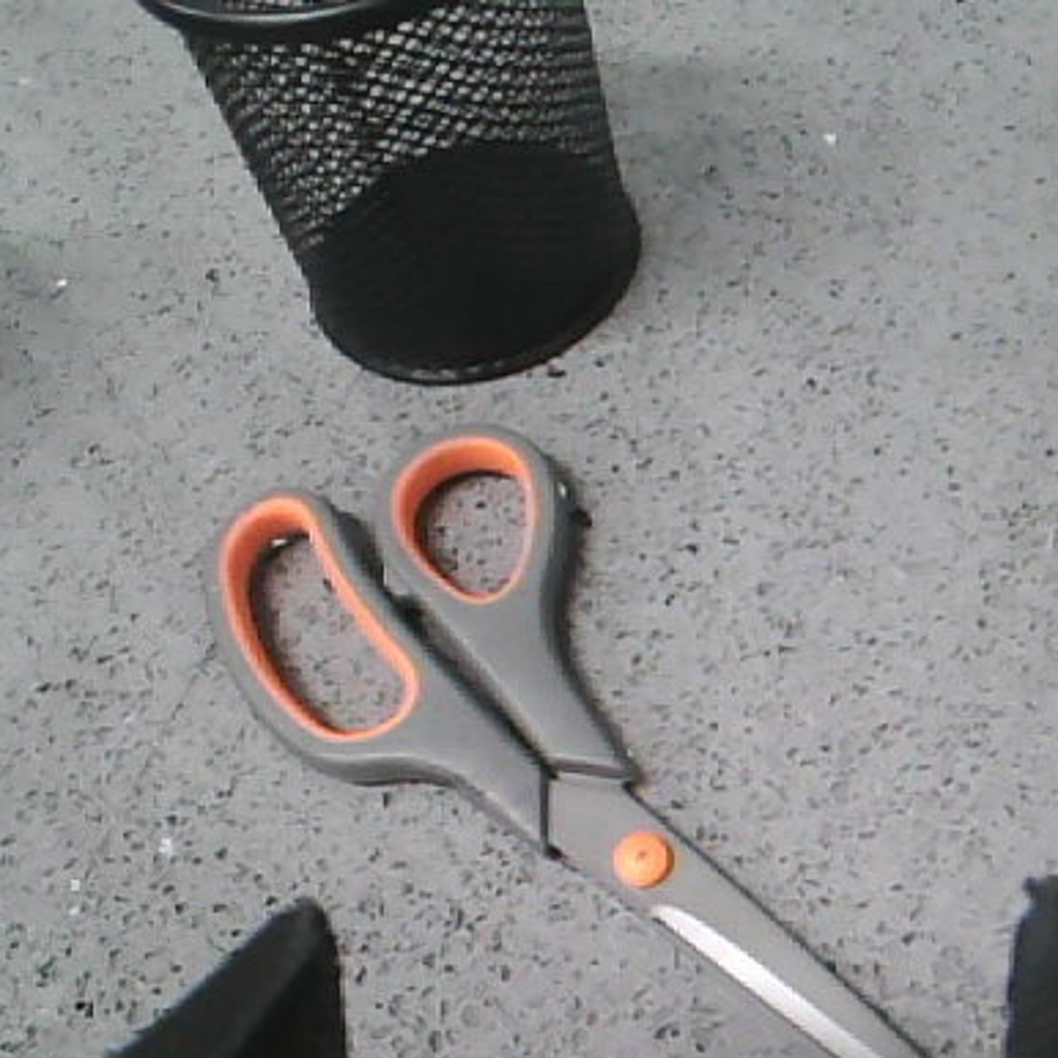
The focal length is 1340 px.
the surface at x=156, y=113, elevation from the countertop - 0 mm
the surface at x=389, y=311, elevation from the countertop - 19 mm
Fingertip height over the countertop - 111 mm
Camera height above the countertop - 226 mm
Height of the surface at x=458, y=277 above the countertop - 26 mm
